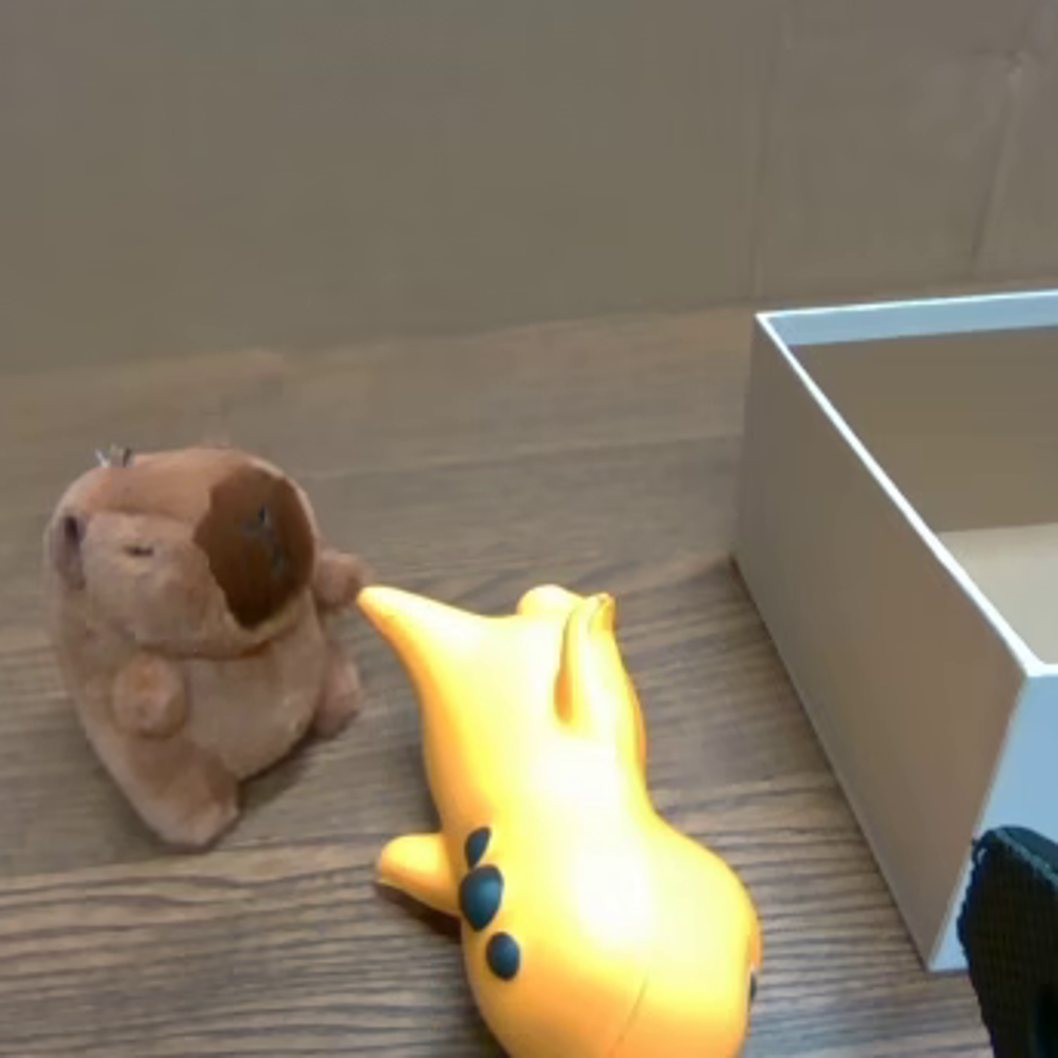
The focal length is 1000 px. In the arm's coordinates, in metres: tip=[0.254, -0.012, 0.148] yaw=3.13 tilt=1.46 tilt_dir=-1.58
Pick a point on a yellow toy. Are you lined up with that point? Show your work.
Yellow toy: at (607, 908)
Going straight down, the gripper lands: below the image
Gap right in the image ~ 0.022 m
Gap up in the image ~ 0.063 m
Image right, in the arm's axes = (cos(yaw), sin(yaw)) = (cos(3.13), sin(3.13)) = (-1.000, 0.012)
Image up, in the arm's axes = (-sin(yaw), cos(yaw)) = (-0.012, -1.000)
Move = gap right * image right + gap up * image up = 0.022 * (-1.000, 0.012) + 0.063 * (-0.012, -1.000) = (-0.023, -0.063) m
Target = tip + move = (0.254, -0.012) + (-0.023, -0.063) = (0.231, -0.075) m
Length of the move = sqrt((-0.023)**2 + (-0.063)**2) = 0.067 m
Lined up (within 0.02 m)? 0.067 >= 0.02, so no
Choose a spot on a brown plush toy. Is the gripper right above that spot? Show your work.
Brown plush toy: at (204, 585)
Going straight down, the gripper lands: below the image
Gap right in the image ~ -0.075 m
Gap up in the image ~ 0.144 m
Image right, in the arm's axes = (cos(yaw), sin(yaw)) = (cos(3.13), sin(3.13)) = (-1.000, 0.012)
Image up, in the arm's axes = (-sin(yaw), cos(yaw)) = (-0.012, -1.000)
Move = gap right * image right + gap up * image up = -0.075 * (-1.000, 0.012) + 0.144 * (-0.012, -1.000) = (0.073, -0.145) m
Target = tip + move = (0.254, -0.012) + (0.073, -0.145) = (0.327, -0.157) m
Length of the move = sqrt(0.073**2 + (-0.145)**2) = 0.162 m
Lined up (within 0.02 m)? 0.162 >= 0.02, so no
